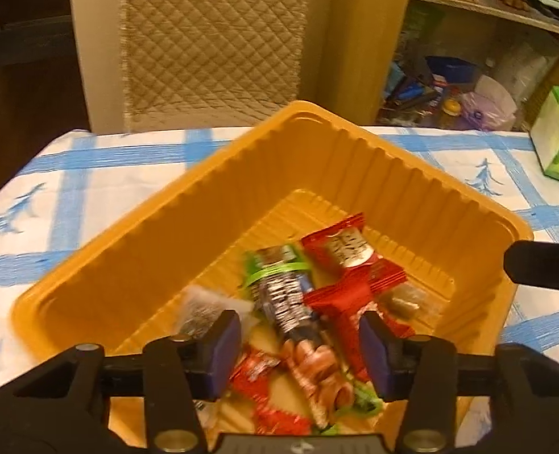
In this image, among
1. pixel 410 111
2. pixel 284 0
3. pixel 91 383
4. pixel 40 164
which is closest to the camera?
pixel 91 383

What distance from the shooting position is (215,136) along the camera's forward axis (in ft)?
1.314

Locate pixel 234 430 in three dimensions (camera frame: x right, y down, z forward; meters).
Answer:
(-0.027, 0.117, 0.223)

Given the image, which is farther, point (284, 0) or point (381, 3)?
point (284, 0)

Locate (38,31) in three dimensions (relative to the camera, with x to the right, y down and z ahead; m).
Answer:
(-1.548, -1.217, 2.167)

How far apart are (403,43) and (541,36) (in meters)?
0.412

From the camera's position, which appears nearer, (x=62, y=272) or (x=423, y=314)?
(x=62, y=272)

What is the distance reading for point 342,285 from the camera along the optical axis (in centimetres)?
25.9

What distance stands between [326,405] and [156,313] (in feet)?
0.409

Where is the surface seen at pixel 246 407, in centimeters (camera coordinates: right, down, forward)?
(-2.0, 10.6, 23.3)

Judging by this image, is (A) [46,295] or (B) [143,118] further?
(B) [143,118]

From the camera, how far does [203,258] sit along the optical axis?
0.294 m

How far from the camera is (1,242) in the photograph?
11.44 inches

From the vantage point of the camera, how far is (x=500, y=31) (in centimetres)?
111.1

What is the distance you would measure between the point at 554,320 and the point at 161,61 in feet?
2.977

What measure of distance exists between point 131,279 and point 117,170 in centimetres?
14.7

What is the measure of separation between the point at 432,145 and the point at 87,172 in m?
0.348

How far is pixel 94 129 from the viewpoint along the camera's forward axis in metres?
1.275

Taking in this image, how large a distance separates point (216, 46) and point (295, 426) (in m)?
0.876

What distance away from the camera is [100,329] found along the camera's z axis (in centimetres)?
23.6

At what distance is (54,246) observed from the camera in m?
0.296

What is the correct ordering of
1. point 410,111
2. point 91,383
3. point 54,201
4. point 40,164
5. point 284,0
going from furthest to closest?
point 410,111 > point 284,0 > point 40,164 > point 54,201 > point 91,383

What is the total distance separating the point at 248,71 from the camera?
963mm
